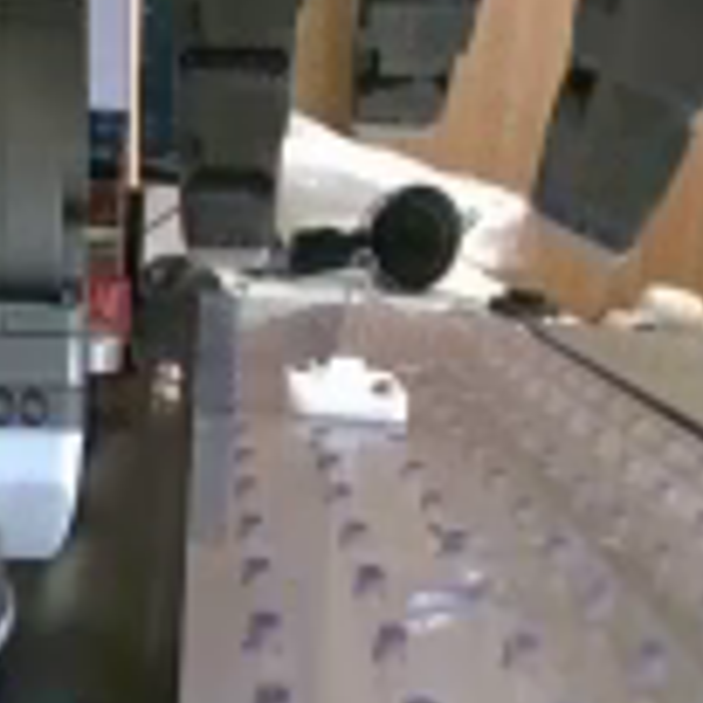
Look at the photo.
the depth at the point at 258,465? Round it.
27 centimetres
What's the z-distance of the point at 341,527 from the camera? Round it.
23 centimetres
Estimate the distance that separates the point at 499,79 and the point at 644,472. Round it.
254 centimetres
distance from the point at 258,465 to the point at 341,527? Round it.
4 centimetres
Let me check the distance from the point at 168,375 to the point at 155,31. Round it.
90 centimetres
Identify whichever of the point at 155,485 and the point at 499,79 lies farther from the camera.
the point at 499,79
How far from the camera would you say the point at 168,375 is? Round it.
31 centimetres
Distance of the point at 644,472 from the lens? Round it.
31 centimetres
